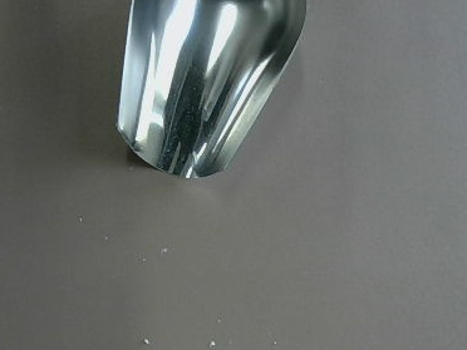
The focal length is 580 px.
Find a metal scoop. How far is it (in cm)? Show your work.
Pixel: (207, 42)
Endpoints: (127, 25), (293, 49)
Span in the image = sqrt((293 - 127)**2 + (49 - 25)**2) = 168 px
Real span ~ 9.4 cm
Distance = focal length * real span / span in the image = 580 * 9.4 / 168 = 32.5 cm
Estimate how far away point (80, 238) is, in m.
0.347
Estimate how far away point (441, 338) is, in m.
0.352
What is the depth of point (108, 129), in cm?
35.2
